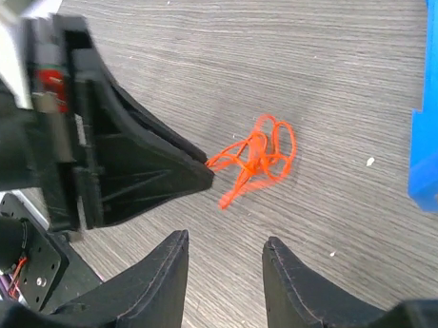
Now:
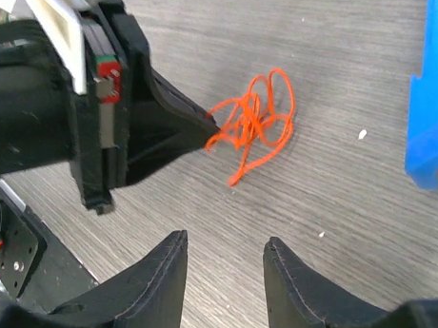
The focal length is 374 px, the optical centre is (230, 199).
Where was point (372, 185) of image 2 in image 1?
[380, 209]
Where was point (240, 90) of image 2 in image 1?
[256, 120]
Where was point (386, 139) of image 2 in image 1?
[392, 166]
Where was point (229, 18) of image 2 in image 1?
[247, 54]
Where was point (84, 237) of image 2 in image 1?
[105, 254]
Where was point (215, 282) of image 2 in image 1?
[231, 299]
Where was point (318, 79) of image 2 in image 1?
[329, 110]
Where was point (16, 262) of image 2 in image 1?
[39, 278]
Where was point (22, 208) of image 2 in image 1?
[45, 227]
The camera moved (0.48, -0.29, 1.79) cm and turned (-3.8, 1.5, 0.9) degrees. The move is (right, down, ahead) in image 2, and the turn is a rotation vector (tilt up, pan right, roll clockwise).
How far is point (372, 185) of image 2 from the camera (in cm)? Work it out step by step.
Match in image 1: (380, 209)
Lens distortion: small
With the camera's turn undone = (380, 209) rotated by (3.8, -1.5, -0.9) degrees = (369, 182)
Parallax in x = 369 - 372 = -3 px, too small to triangulate
Depth ≈ 20.3 cm
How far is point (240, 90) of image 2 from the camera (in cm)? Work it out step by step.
Match in image 1: (256, 120)
Lens distortion: small
With the camera's turn undone = (256, 120) rotated by (3.8, -1.5, -0.9) degrees = (245, 93)
Parallax in x = 245 - 240 = 5 px, too small to triangulate
Depth ≈ 26.9 cm
